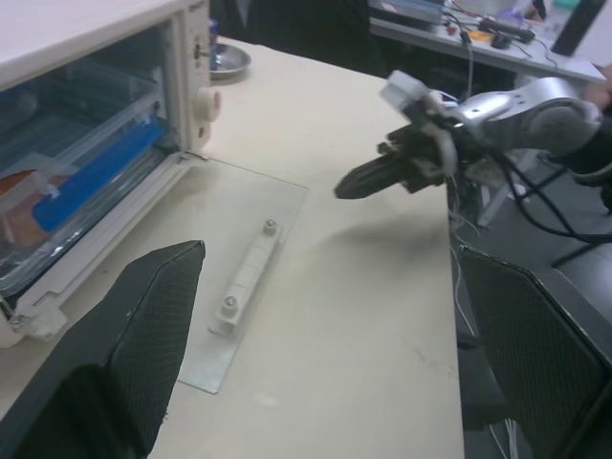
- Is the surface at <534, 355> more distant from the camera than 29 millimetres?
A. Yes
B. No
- A
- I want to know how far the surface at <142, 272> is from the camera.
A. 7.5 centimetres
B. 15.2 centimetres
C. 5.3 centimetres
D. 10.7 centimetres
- A
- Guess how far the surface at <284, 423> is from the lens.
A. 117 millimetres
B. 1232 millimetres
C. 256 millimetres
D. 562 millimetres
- C
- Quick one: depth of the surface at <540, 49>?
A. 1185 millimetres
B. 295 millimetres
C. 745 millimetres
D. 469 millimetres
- A
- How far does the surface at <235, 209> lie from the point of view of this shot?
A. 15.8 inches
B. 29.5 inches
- A
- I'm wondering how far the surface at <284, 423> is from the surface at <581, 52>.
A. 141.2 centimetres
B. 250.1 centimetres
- A
